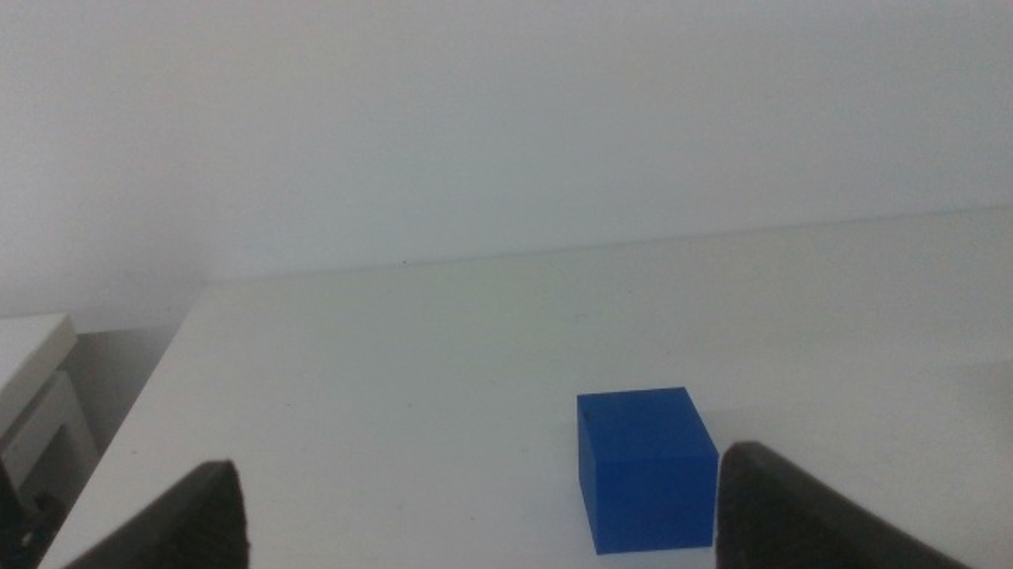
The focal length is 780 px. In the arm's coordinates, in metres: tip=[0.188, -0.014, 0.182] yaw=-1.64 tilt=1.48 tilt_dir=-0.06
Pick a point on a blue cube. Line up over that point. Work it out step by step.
Blue cube: pixel (646, 468)
Going straight down, the gripper lands: below the image
Error right in the image ≈ 0.063 m
Error up in the image ≈ 0.169 m
Image right, in the arm's axes = (cos(yaw), sin(yaw)) = (cos(-1.64), sin(-1.64)) = (-0.069, -0.998)
Image up, in the arm's axes = (-sin(yaw), cos(yaw)) = (0.998, -0.069)
Move = error right × image right + error up × image up = 0.063 × (-0.069, -0.998) + 0.169 × (0.998, -0.069) = (0.164, -0.075) m
Target = tip + move = (0.188, -0.014) + (0.164, -0.075) = (0.352, -0.089) m
Distance to move = √(0.164² + (-0.075)²) = 0.180 m
Lined up before the move (within 0.02 m)? 0.180 ≥ 0.02, so no
